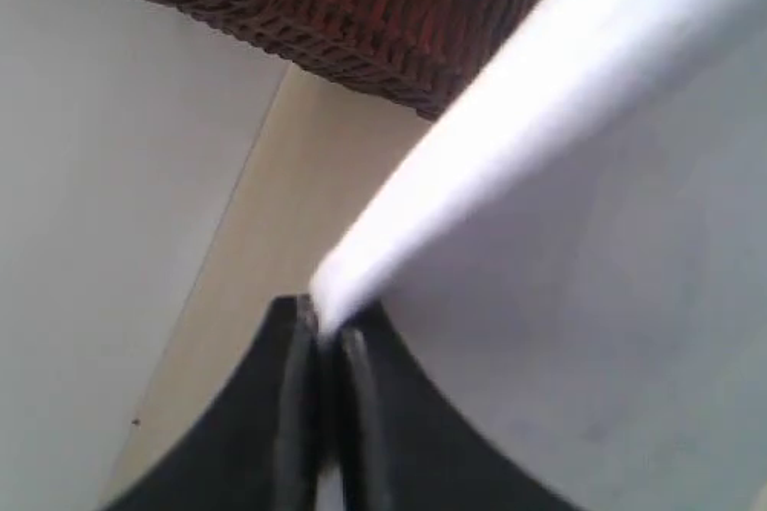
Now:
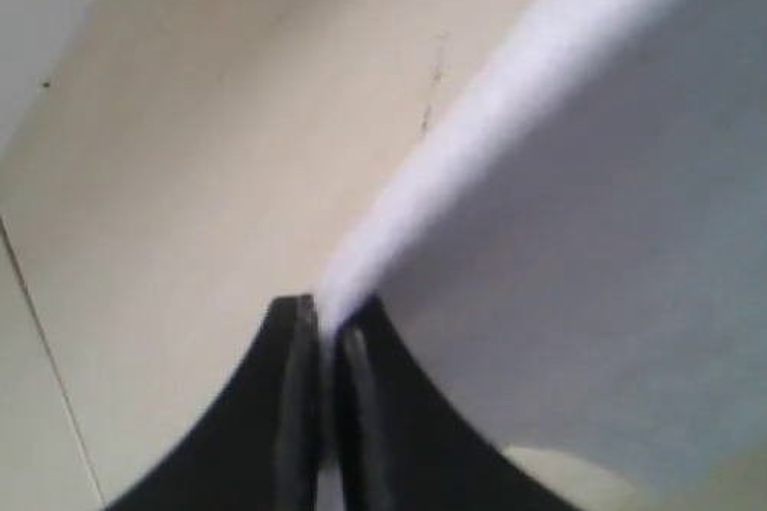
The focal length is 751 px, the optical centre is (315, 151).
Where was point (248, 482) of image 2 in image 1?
on the gripper
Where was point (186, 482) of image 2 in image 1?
on the gripper
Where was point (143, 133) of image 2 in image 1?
hidden
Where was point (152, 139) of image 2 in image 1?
hidden
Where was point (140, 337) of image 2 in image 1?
out of view
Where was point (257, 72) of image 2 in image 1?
hidden
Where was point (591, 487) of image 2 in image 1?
out of view
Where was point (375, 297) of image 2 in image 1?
on the gripper
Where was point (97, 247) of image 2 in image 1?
out of view
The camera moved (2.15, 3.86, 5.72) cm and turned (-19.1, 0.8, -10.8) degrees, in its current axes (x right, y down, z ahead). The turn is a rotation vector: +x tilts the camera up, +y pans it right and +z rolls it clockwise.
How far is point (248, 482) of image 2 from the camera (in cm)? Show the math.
Same point in image 1: it moves with the camera, so can't triangulate
Depth ≈ 6.9 cm
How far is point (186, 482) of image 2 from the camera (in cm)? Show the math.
Same point in image 1: it moves with the camera, so can't triangulate
Depth ≈ 6.9 cm
